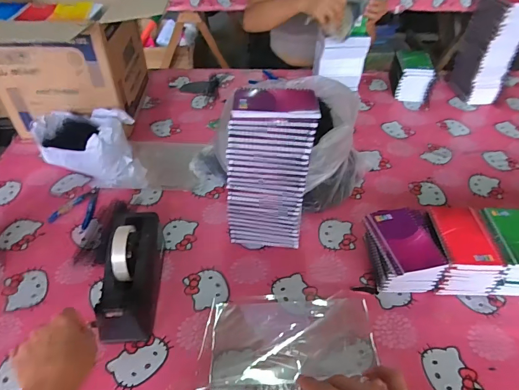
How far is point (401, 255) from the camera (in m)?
0.62
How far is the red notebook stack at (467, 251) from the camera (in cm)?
67.2
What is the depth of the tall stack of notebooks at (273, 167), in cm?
67.7
